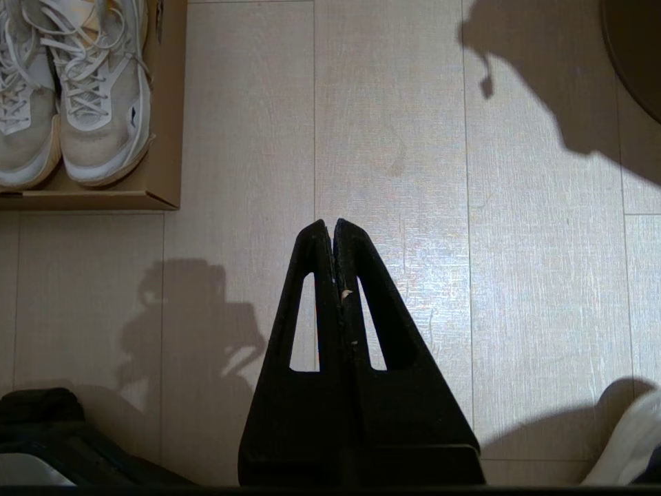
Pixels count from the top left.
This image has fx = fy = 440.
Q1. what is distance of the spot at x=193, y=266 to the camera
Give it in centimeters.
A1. approximately 59.5 cm

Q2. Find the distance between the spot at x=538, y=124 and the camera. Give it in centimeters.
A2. approximately 62.9 cm

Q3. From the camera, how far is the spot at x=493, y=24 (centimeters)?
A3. approximately 63.3 cm

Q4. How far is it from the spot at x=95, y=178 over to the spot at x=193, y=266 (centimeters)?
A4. approximately 16.8 cm

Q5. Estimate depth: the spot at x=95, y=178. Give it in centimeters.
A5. approximately 54.4 cm

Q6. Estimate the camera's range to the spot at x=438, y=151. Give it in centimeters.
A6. approximately 62.0 cm

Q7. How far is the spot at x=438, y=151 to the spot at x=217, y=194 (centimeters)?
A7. approximately 31.0 cm

